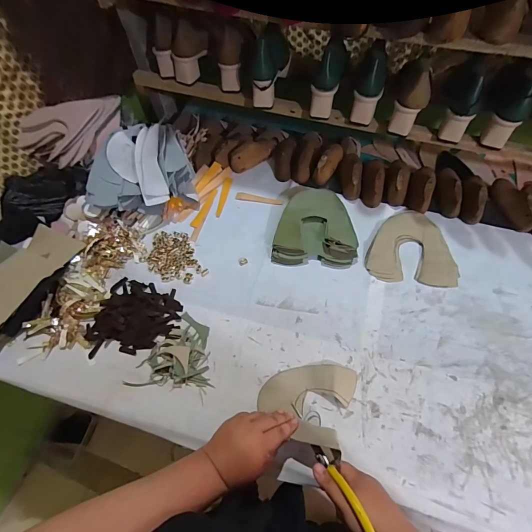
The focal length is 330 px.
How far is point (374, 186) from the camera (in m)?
0.74
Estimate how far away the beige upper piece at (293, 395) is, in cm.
52.7
